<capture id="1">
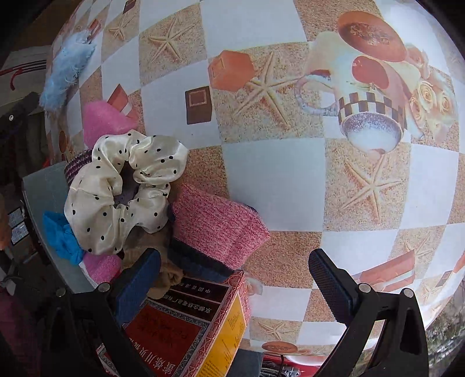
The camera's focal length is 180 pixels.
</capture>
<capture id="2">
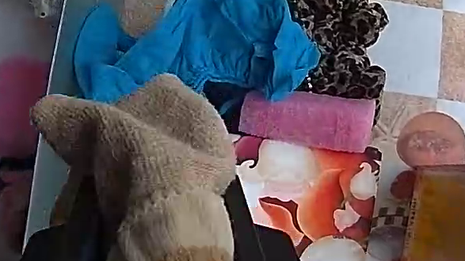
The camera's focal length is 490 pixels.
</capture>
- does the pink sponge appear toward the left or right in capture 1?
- Left.
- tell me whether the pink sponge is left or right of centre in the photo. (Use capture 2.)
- Right.
